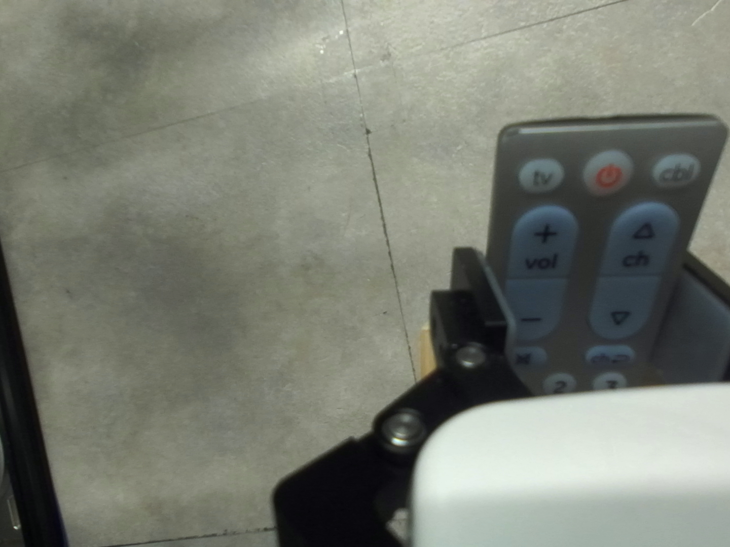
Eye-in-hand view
Question: Length of the straight line joining the spot at pixel 219,483 and the spot at pixel 441,30?
A. 21.8 centimetres
B. 35.8 centimetres
Answer: B.

Question: Give me the range from the camera to the spot at pixel 458,225.
A. 20.1 centimetres
B. 63.4 centimetres
C. 35.7 centimetres
D. 112.4 centimetres
Answer: C.

Question: camera to the grey plastic remote control @ 591,263 distance pls
A. 1.6 centimetres
B. 6.6 centimetres
C. 3.2 centimetres
D. 13.3 centimetres
Answer: D.

Question: Which is further into the scene, the spot at pixel 686,432 or the spot at pixel 537,360?
A. the spot at pixel 537,360
B. the spot at pixel 686,432
Answer: A.

Question: In this photo, does the spot at pixel 300,506 lie less than 4 centimetres from the point the shot was taken from?
A. Yes
B. No
Answer: B.

Question: Camera-to-spot at pixel 441,30 range?
A. 53.2 centimetres
B. 34.9 centimetres
C. 81.2 centimetres
Answer: B.

